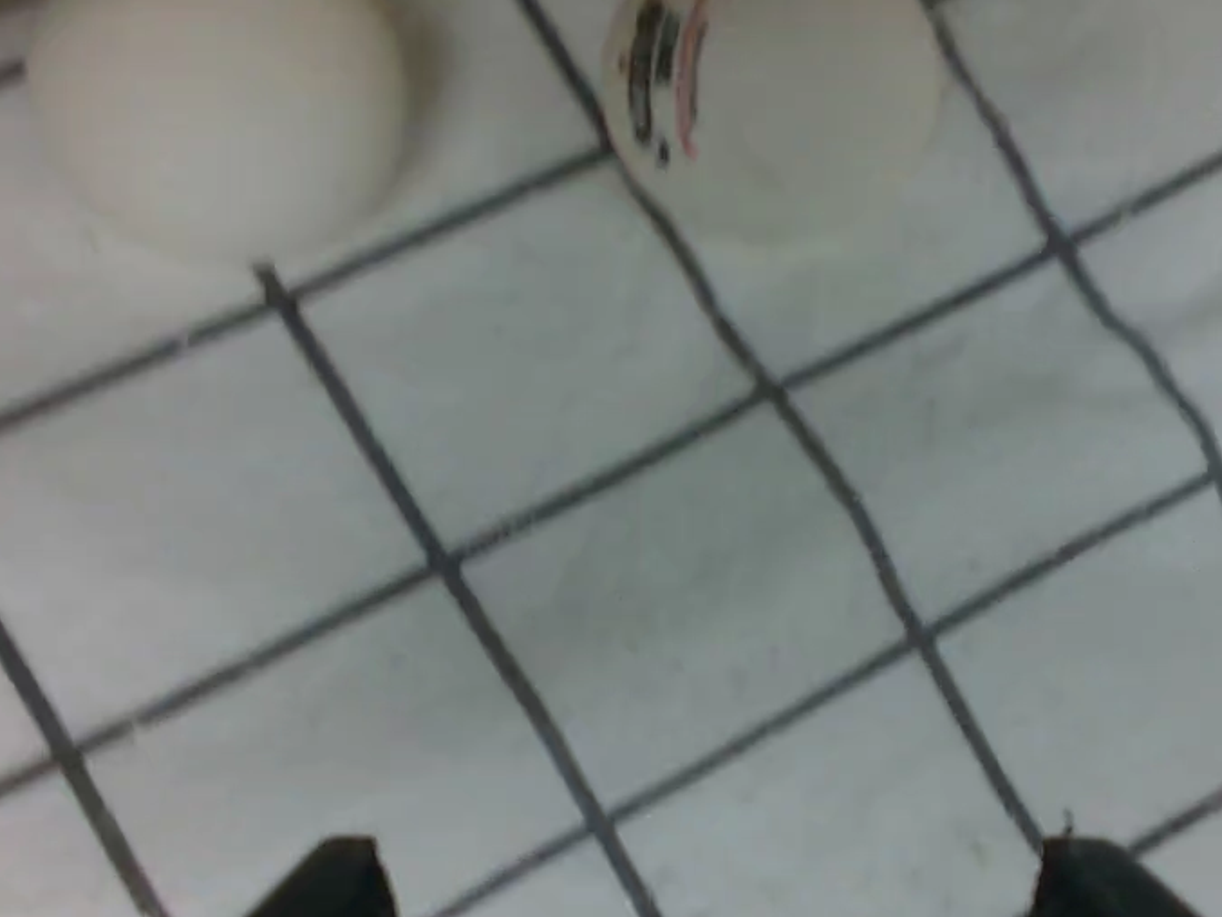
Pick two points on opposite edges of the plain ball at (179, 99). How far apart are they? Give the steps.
Actual span ≈ 4.1 cm
Edge pixels: (34, 144), (397, 32)
Span in the image = √((397 − 34)² + (144 − 32)²) = 380 px
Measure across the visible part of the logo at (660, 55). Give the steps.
Actual span ≈ 1.6 cm
Edge pixels: (652, 146), (666, 2)
Span in the image = √((666 − 652)² + (146 − 2)²) = 145 px
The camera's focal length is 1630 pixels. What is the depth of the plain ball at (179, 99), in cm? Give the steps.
Depth = focal length × actual span / span in the image = 1630 × 4.1 / 380 = 17.6 cm
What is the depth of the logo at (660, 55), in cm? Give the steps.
Depth = focal length × actual span / span in the image = 1630 × 1.6 / 145 = 18.0 cm
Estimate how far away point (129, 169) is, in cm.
17.1
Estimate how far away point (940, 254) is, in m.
0.218
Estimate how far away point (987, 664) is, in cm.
21.1
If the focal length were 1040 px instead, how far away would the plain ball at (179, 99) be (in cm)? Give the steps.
Depth = focal length × actual span / span in the image = 1040 × 4.1 / 380 = 11.2 cm
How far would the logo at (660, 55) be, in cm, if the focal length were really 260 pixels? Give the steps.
Depth = focal length × actual span / span in the image = 260 × 1.6 / 145 = 2.9 cm
